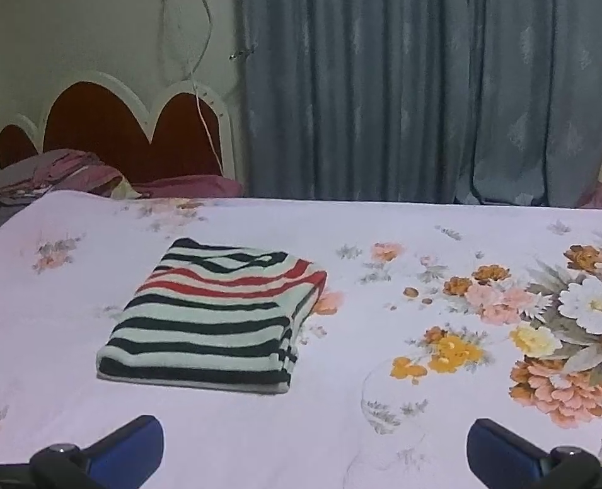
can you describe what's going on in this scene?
a folded striped cloth is lying on a bed covered with a pale floral sheet. behind it there's a headboard, some bunched-up fabric and a long grey curtain. two dark gripper fingers poke in at the bottom of the view.
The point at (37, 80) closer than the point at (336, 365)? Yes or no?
No
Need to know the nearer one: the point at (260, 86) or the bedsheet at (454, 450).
The bedsheet at (454, 450)
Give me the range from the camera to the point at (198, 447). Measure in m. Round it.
0.4 metres
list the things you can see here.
a folded striped cloth, a floral bedsheet, a headboard, a grey curtain, a hanging white cord, some bunched-up fabric and two gripper fingers.
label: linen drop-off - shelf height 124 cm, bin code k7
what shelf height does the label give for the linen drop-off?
124 cm
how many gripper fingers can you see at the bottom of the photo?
two
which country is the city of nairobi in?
kenya
